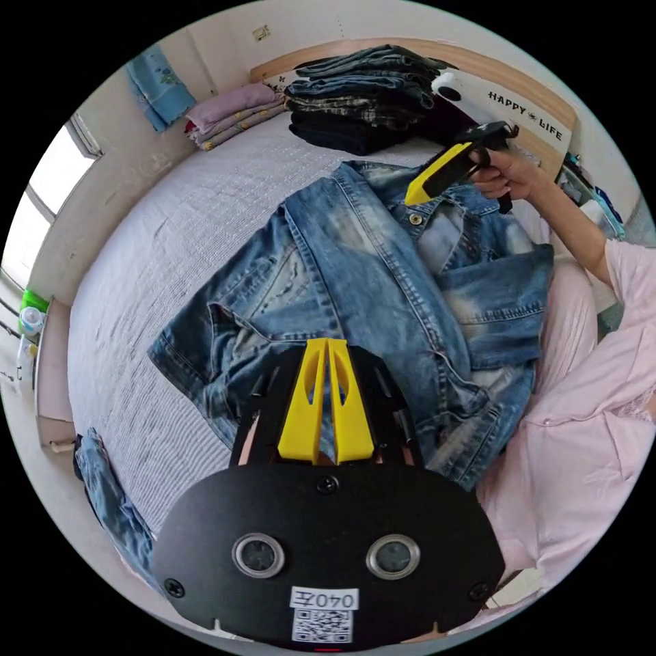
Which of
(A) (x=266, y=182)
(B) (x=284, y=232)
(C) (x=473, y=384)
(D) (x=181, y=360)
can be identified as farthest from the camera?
(A) (x=266, y=182)

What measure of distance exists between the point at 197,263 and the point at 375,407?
0.46 m

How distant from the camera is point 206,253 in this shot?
35.8 cm

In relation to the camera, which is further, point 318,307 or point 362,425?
point 318,307

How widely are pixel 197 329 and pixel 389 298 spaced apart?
0.928 ft

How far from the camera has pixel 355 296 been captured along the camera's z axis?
0.23m

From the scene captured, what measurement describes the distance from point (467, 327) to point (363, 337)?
14.4cm

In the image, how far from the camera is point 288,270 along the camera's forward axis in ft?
0.93

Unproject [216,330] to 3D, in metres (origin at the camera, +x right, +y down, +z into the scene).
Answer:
(-0.176, -0.006, 0.263)

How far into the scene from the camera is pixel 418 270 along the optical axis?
23.5 cm

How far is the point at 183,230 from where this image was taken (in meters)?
0.42

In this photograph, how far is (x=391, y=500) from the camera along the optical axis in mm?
41

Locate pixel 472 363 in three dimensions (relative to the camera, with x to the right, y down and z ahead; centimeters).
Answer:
(17.3, 3.6, 19.9)

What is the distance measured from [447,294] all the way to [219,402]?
1.076ft

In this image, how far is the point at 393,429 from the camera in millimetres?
69

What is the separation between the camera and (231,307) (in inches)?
11.35

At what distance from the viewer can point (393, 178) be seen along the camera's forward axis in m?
0.32

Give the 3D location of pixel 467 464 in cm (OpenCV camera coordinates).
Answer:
(17.2, 16.5, 17.5)

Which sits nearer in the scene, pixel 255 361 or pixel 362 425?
pixel 362 425

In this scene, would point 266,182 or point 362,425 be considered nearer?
point 362,425

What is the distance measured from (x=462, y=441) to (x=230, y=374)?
12.05 inches

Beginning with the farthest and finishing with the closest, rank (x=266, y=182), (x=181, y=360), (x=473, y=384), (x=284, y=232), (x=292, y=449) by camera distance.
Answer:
(x=266, y=182)
(x=284, y=232)
(x=181, y=360)
(x=473, y=384)
(x=292, y=449)

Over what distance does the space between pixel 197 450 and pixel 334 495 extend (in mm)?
304
